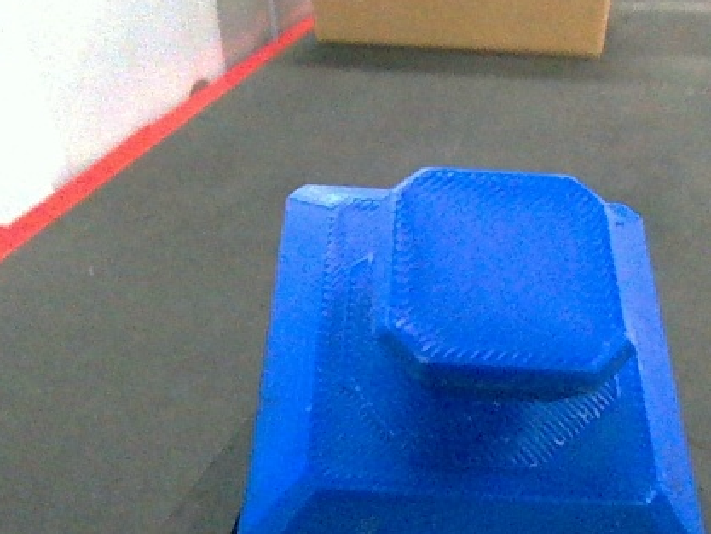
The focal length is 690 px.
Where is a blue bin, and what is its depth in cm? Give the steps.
Pixel: (471, 452)
Opposite edges: (261, 389), (677, 410)
Size in the image = sqrt((677 - 261)^2 + (410 - 389)^2) = 417 px
True size: about 4.3 cm
Depth = focal length * true size / size in the image = 690 * 4.3 / 417 = 7.1 cm
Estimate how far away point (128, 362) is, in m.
0.477
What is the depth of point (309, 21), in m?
1.286
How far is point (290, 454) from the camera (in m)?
0.065
